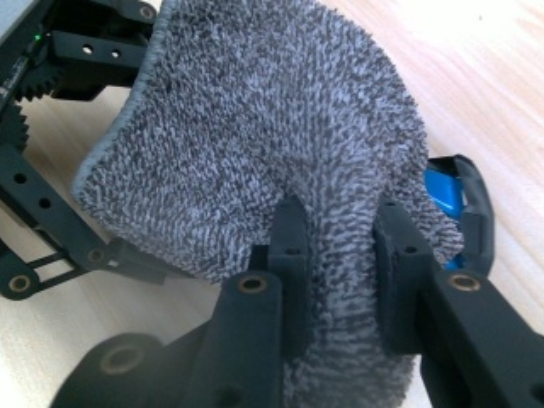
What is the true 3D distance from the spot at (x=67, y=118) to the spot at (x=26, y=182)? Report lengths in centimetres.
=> 9.3 cm.
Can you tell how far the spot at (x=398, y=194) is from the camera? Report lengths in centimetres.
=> 10.3 cm.
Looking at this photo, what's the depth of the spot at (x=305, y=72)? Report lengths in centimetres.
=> 10.4 cm.
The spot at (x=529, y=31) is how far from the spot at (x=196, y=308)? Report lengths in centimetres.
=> 25.7 cm.
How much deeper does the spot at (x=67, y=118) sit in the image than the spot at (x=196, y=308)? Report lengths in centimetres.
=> 3.8 cm.
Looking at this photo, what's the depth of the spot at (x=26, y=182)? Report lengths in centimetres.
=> 12.5 cm.
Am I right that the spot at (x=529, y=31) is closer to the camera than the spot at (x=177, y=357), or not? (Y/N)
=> N.
